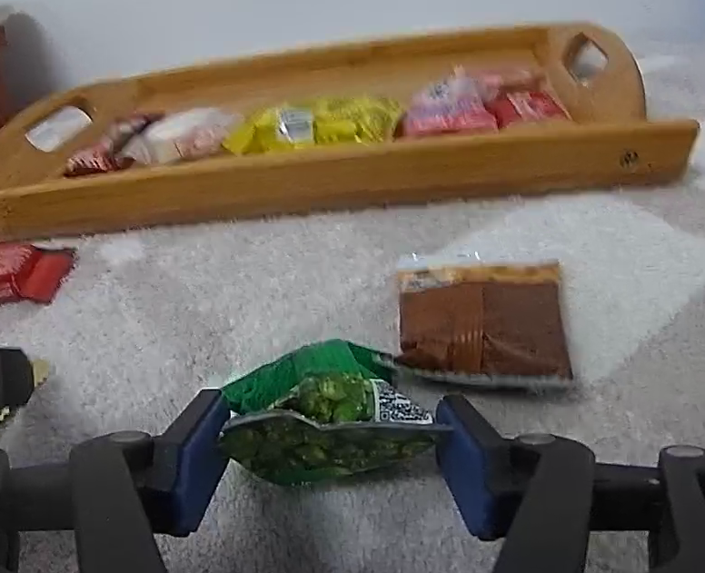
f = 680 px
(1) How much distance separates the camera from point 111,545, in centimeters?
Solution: 6.9 cm
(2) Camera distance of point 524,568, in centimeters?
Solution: 6.6 cm
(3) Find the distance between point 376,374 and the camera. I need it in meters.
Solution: 0.158 m
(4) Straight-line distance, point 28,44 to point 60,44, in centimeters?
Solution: 4.7 cm
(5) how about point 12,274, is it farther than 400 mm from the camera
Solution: no
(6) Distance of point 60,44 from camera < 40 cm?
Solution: no
